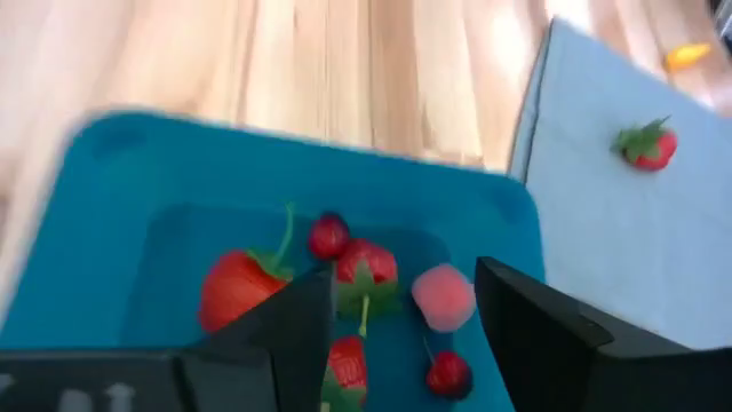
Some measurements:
Can you see whether pixel [476, 63] or pixel [220, 208] is farther from the camera?
Options: pixel [476, 63] | pixel [220, 208]
-> pixel [476, 63]
What's the camera's distance to pixel [164, 66]?
Options: 211 mm | 392 mm
-> 211 mm
nearer the camera? pixel [530, 394] or pixel [181, 147]
Options: pixel [530, 394] | pixel [181, 147]
-> pixel [530, 394]
Estimate how far from the lens pixel [160, 242] is.
Options: 179 mm | 374 mm | 539 mm | 259 mm
-> 179 mm
How far does the camera sit from pixel [535, 86]?
Options: 199 mm | 610 mm | 420 mm | 289 mm
-> 289 mm
If you stretched a string from pixel [220, 208] straight to pixel [476, 63], how long would it be?
Options: 215 mm | 336 mm | 525 mm
-> 215 mm
